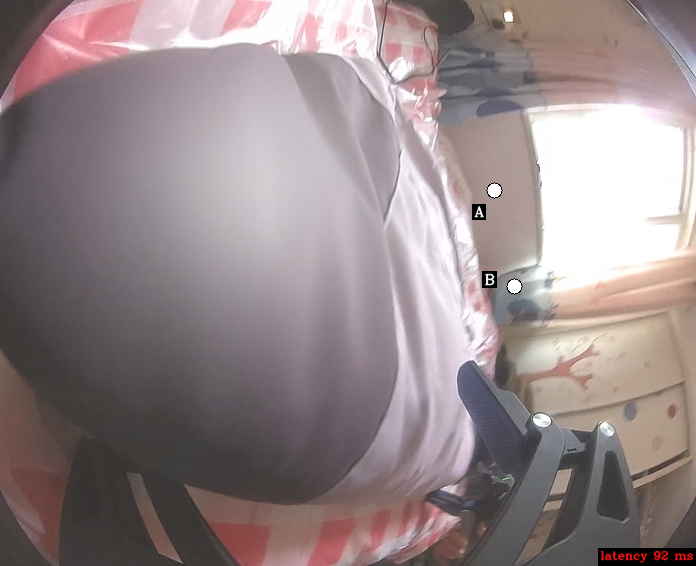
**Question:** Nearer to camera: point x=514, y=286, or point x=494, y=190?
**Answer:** point x=494, y=190

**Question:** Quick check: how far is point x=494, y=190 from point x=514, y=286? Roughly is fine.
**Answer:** 2 ft

